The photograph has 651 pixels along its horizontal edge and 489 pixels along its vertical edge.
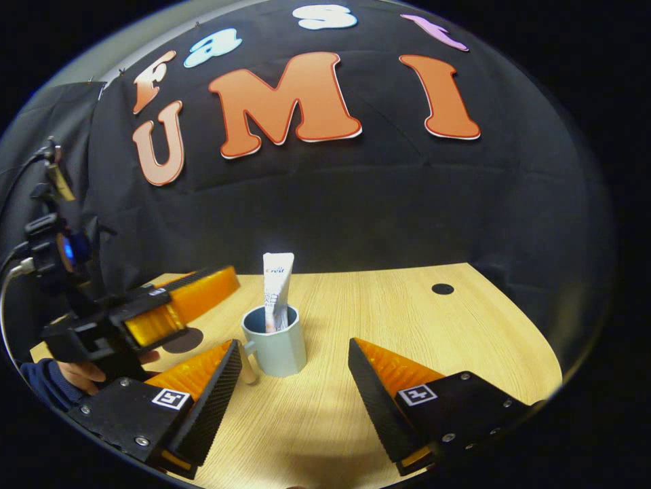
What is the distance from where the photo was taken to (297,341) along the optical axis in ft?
0.777

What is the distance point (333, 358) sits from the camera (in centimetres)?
26.3

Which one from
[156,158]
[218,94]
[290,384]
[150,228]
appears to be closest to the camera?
[290,384]

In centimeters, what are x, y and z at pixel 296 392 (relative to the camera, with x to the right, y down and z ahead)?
(-2.5, 20.1, 20.2)

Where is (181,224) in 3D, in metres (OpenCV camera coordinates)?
(-0.481, -0.082, 0.614)

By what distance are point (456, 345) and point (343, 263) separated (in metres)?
0.383

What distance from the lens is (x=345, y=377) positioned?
224 mm

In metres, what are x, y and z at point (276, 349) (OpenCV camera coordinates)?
(-0.052, 0.135, 0.216)

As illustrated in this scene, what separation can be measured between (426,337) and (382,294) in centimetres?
17.2

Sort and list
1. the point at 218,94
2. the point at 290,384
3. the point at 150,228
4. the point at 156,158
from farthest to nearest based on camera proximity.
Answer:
the point at 150,228 → the point at 156,158 → the point at 218,94 → the point at 290,384

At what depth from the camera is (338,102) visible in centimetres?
39.1

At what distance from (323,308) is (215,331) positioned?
0.711ft

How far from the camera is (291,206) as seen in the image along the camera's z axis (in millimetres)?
530

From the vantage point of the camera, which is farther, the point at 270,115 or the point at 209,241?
the point at 209,241

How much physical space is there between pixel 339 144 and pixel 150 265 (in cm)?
86.3

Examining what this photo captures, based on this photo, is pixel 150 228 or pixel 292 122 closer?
pixel 292 122

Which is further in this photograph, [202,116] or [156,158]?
[156,158]

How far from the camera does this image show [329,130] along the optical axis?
1.399 ft

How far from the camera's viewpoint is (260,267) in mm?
633

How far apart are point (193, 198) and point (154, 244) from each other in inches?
13.82

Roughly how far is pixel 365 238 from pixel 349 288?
14.5 centimetres

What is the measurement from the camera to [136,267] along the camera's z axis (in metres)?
0.635

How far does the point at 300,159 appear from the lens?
47.0 cm
